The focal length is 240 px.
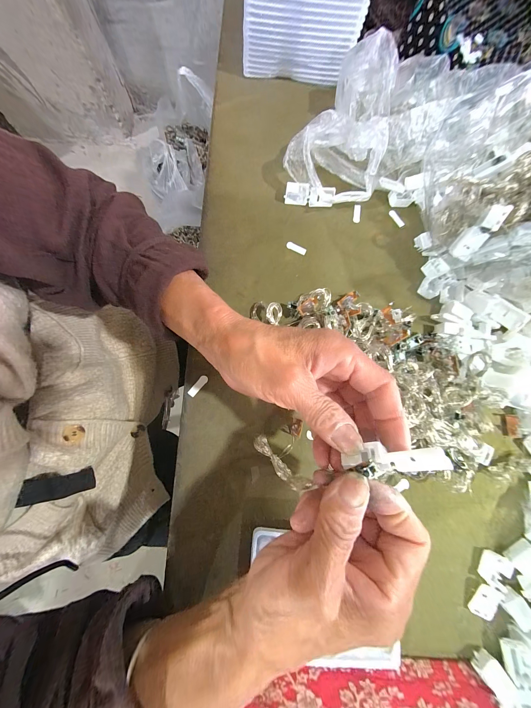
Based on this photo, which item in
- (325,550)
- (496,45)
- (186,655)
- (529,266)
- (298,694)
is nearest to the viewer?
(325,550)

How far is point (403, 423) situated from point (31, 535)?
15.97 inches

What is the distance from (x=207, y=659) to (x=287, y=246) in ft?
1.096

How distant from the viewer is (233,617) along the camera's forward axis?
0.145m

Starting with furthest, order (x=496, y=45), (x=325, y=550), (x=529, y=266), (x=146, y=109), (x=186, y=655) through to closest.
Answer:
(x=146, y=109) → (x=496, y=45) → (x=529, y=266) → (x=186, y=655) → (x=325, y=550)

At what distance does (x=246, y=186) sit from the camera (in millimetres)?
277

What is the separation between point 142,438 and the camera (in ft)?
1.187

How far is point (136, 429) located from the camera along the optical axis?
1.150 feet

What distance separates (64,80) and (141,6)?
356 mm

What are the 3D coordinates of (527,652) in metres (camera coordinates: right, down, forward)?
(0.223, 0.253, 0.202)

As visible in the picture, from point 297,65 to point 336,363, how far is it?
0.385 metres

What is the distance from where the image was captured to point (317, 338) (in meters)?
0.155

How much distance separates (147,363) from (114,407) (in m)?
0.080

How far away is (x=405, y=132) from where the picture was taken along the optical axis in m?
0.265

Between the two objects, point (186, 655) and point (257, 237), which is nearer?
point (186, 655)

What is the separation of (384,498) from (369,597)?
47 millimetres

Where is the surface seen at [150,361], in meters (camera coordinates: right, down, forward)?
(-0.177, 0.012, 0.368)

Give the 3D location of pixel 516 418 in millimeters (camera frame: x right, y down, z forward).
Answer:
(256, 65, 243)

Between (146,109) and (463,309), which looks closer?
(463,309)

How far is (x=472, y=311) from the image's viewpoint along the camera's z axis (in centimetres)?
25.1

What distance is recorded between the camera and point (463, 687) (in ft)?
0.659

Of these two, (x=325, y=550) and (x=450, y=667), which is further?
(x=450, y=667)

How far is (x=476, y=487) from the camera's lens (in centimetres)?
23.7
